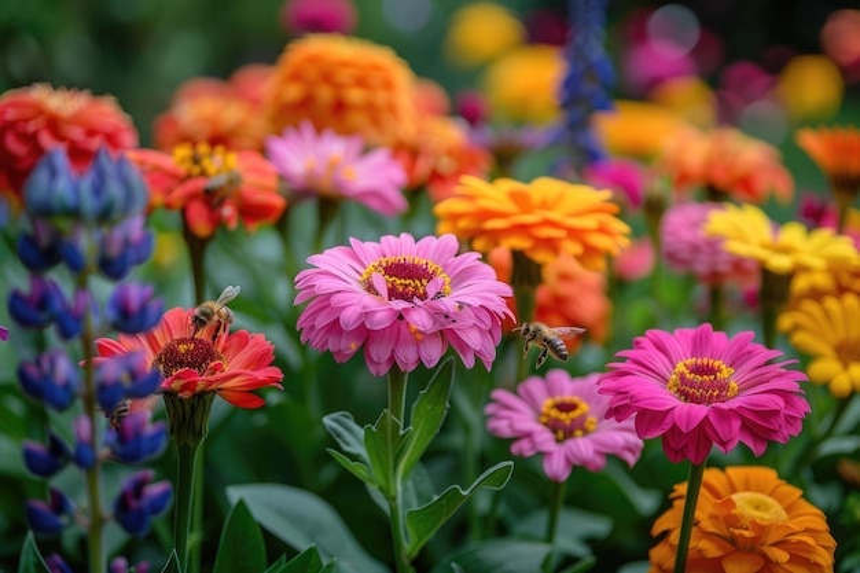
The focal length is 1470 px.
The surface at (470,224) lies at roughly 0.555 m from the camera.
From the lens, the green leaf near (426,418) is about 0.504 m away.
The orange marigold-like flower near (535,219) has a depth from the camera of 0.544 m.
Seen from the camera, of the surface at (524,419) and the surface at (776,411) the further one is the surface at (524,419).
The distance from the camera to the surface at (574,390) comes out to 0.566 m.
